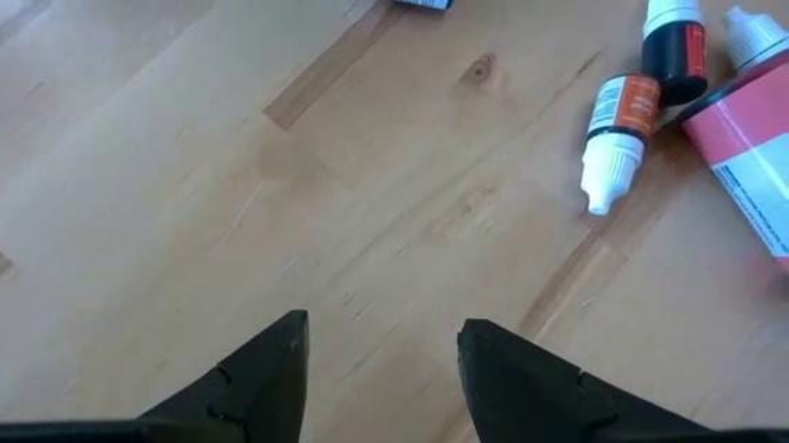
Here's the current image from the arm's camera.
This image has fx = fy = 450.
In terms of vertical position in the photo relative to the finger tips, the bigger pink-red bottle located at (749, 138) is further up.
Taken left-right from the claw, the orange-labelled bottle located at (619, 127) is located 8.0 cm right.
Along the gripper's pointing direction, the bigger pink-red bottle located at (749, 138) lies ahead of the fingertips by 4.8 cm.
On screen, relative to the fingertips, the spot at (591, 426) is lower.
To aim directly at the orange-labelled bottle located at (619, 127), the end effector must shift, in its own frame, up.
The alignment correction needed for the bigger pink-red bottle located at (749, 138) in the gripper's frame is 11.6 cm right and 4.2 cm up.
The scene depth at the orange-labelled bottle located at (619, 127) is 14.7 cm.
